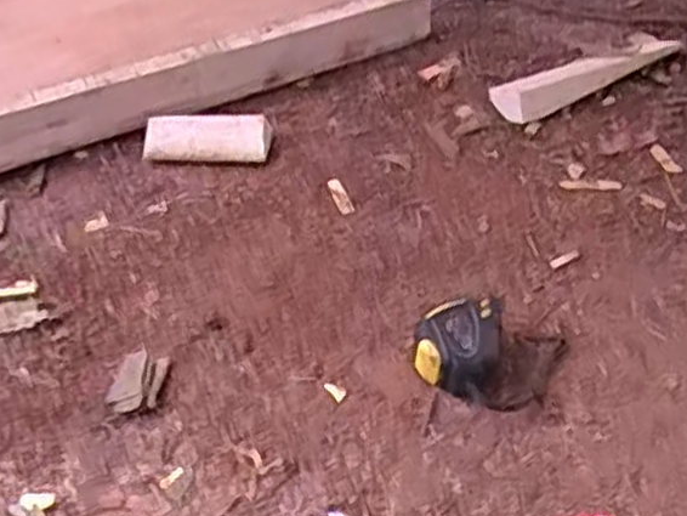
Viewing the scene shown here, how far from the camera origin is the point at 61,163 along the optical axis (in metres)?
1.060

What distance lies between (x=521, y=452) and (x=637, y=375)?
12.0cm

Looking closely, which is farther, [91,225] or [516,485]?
[91,225]

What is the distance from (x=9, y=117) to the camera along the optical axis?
998 mm

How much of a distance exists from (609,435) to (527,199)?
0.297m

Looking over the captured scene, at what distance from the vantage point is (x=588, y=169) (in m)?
0.926

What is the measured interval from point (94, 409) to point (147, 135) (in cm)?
37.9

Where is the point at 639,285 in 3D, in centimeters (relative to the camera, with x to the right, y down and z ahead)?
(25.3, 2.4, 77.7)

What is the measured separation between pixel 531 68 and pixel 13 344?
24.84 inches

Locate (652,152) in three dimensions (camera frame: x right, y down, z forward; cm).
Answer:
(32.0, -11.0, 94.2)

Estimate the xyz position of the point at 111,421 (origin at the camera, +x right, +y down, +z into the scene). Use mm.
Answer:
(-180, 127, 728)

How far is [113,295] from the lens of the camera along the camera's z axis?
87.7cm

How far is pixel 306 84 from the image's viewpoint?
3.610 feet

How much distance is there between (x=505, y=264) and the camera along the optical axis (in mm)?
816

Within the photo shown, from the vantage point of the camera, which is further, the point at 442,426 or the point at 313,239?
the point at 313,239

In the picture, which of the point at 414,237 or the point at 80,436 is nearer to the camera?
the point at 80,436

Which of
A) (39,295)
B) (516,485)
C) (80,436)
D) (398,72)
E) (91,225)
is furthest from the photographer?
(398,72)

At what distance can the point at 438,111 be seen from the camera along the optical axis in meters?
1.032

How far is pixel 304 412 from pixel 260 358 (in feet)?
0.228

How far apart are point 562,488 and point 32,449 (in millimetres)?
406

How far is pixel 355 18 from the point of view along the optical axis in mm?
1111

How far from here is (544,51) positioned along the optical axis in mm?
1107

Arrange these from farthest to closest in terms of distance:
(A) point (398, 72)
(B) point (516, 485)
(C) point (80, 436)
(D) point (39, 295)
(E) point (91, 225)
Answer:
(A) point (398, 72), (E) point (91, 225), (D) point (39, 295), (C) point (80, 436), (B) point (516, 485)
